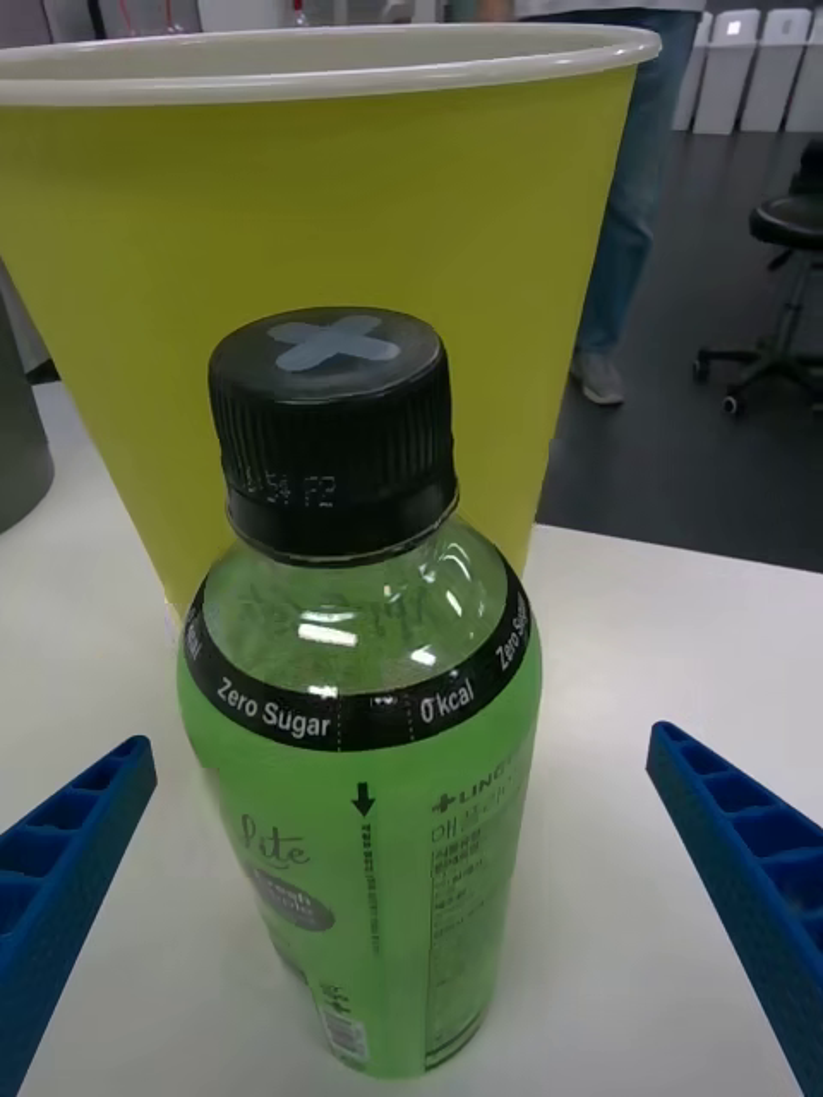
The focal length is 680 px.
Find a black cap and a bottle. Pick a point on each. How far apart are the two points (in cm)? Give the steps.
Black cap: pixel (312, 432), depth ≈ 7.5 cm
Bottle: pixel (360, 698), depth ≈ 9.0 cm
Gap in the image plane ≈ 3.3 cm
Depth gap = 9.0 - 7.5 = 1.5 cm
Distance = sqrt(gap in the image plane^2 + depth gap^2) = sqrt(3.3^2 + 1.5^2) = 3.6 cm
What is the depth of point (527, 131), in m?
0.143
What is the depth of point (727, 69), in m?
4.254
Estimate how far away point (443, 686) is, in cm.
9.3
